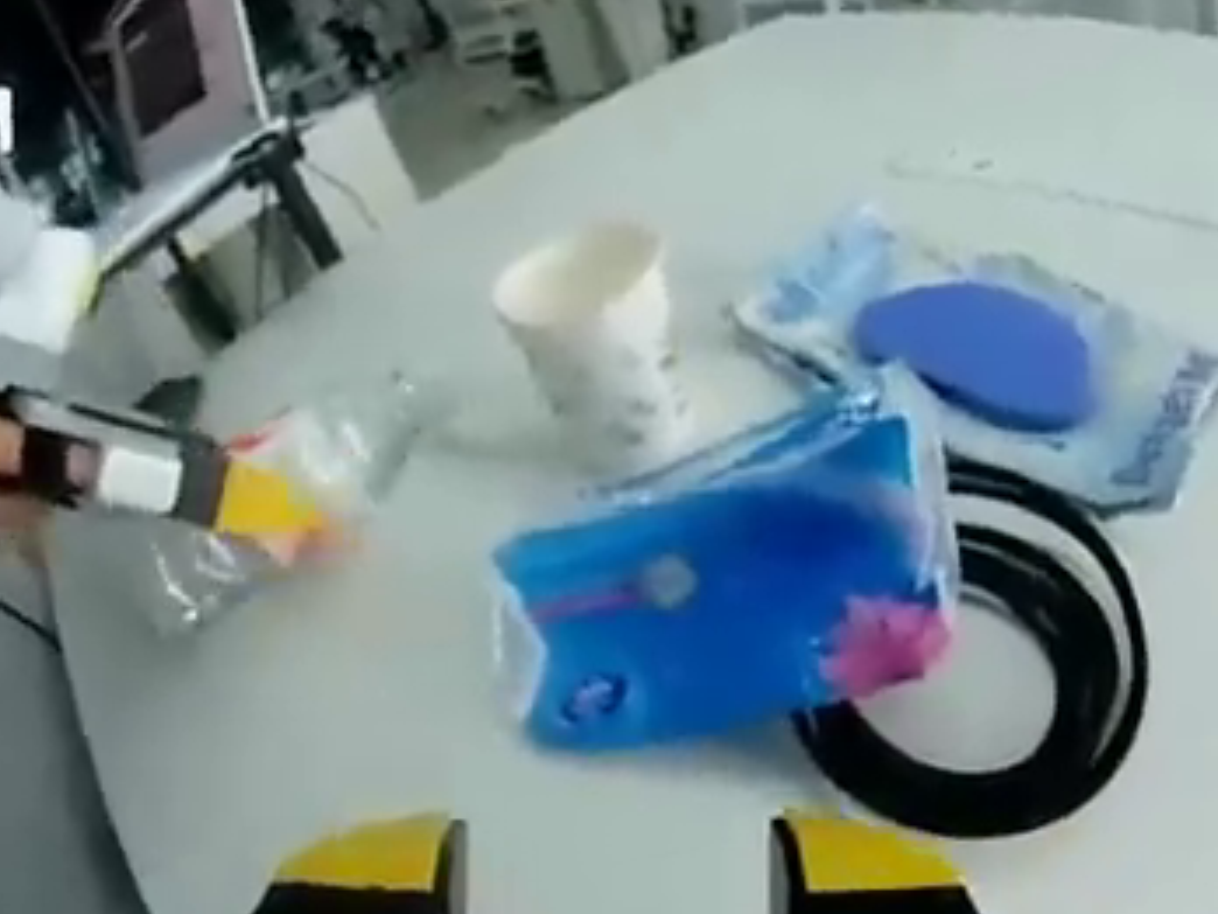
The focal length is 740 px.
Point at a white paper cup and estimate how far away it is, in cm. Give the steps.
Location: (593, 341)
Edges: (534, 375), (673, 328)
Size in pixels = sqrt((673 - 534)^2 + (375 - 328)^2) = 147 px
True size: about 5.4 cm
Distance from the camera = focal length * true size / size in pixels = 740 * 5.4 / 147 = 27.2 cm
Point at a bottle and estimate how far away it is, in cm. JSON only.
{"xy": [365, 442], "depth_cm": 30.9}
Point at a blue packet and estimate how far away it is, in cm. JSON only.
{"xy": [719, 590], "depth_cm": 21.4}
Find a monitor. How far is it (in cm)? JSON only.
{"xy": [183, 22], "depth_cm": 53.9}
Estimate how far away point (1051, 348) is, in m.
0.258
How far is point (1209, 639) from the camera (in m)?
0.165
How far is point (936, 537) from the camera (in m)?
0.170
